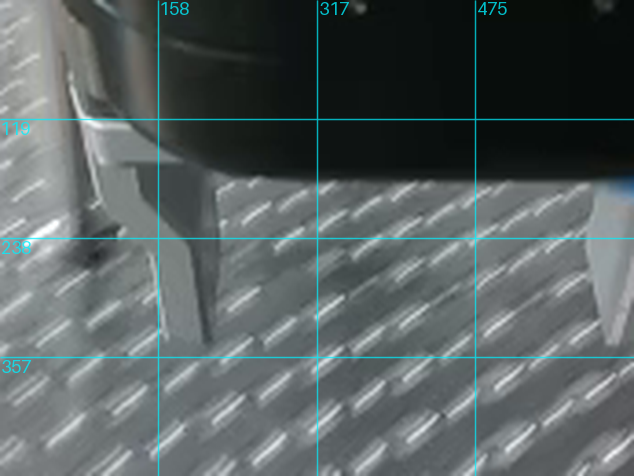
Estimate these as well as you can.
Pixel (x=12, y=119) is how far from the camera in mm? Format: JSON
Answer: {"value_mm": 327}
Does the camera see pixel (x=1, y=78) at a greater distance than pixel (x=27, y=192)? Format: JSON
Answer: {"value": true}
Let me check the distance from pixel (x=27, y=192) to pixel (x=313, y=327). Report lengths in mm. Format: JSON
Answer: {"value_mm": 91}
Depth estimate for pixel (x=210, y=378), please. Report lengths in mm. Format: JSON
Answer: {"value_mm": 236}
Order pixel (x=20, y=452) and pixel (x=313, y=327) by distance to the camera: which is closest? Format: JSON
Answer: {"value": "pixel (x=20, y=452)"}
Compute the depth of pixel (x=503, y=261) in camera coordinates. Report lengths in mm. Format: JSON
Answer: {"value_mm": 283}
